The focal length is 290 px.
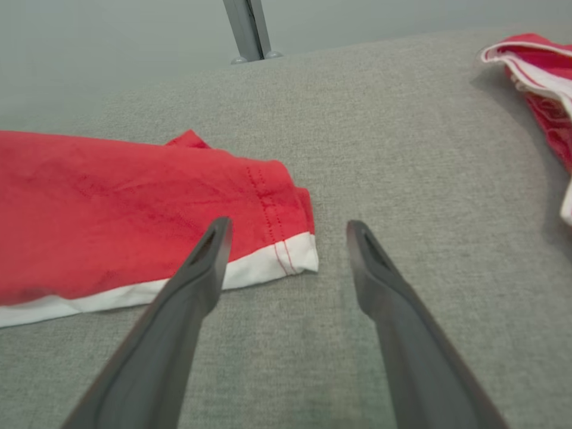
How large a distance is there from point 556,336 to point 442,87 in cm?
17.3

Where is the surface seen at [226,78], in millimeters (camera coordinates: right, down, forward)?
(-58, -133, 286)

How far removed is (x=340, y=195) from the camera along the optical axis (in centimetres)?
16.1

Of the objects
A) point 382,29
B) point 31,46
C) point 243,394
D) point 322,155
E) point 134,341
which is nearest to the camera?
point 134,341

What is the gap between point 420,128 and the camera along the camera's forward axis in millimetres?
183

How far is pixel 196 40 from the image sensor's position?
54.8 centimetres

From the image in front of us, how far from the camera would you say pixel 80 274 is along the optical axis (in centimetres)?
13.7

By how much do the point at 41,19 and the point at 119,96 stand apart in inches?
17.28

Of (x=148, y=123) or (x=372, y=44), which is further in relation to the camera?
(x=372, y=44)

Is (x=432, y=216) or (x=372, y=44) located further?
(x=372, y=44)

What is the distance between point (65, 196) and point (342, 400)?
0.171 meters

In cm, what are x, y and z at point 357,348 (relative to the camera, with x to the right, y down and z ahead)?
(2.8, 5.4, 11.6)

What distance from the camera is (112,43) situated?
56.2 cm

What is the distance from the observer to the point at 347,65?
25.9 cm

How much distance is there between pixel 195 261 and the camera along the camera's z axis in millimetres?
87

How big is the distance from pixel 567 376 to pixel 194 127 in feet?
0.826

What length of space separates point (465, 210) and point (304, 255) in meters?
0.085

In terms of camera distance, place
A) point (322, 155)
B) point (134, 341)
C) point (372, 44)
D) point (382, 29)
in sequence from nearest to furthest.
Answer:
point (134, 341)
point (322, 155)
point (372, 44)
point (382, 29)

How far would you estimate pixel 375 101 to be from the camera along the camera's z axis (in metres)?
0.210

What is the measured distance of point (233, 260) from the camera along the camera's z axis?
0.134 m

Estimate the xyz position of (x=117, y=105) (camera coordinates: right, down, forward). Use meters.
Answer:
(-0.167, -0.108, 0.290)

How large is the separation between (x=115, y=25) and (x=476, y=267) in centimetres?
68.6

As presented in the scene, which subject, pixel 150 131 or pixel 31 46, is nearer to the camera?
pixel 150 131
